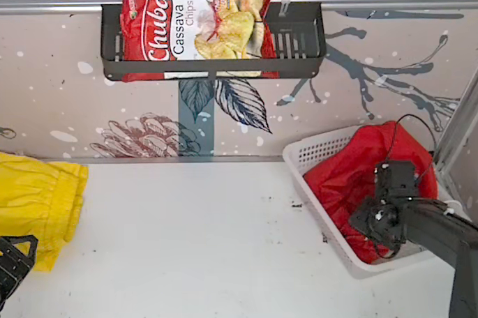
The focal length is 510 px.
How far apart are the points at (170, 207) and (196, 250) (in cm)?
13.6
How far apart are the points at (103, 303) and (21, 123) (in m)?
0.51
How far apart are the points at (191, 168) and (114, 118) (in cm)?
22.8
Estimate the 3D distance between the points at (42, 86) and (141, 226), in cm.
38.8
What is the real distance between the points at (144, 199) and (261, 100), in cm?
36.0
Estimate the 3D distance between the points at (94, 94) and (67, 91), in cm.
6.2
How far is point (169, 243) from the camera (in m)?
1.08
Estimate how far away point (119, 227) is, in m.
1.10
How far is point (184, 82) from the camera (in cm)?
114.8
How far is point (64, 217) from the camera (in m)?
1.09
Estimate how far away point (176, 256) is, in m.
1.07
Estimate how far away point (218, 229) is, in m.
1.10
